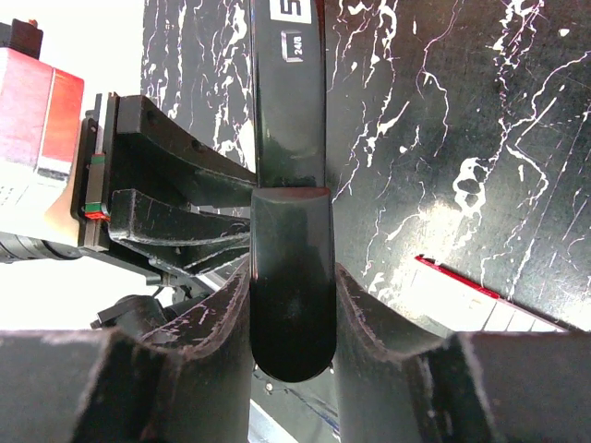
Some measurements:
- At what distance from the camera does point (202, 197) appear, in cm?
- Around 23.0 cm.
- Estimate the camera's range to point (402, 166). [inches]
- Point (402, 166) sits about 12.1 in away.
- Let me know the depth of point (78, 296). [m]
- Maybe 0.688 m.
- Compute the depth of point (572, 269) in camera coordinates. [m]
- 0.237 m.
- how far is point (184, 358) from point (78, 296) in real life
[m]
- It comes to 0.764 m.
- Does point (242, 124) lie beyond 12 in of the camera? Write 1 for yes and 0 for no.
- 1
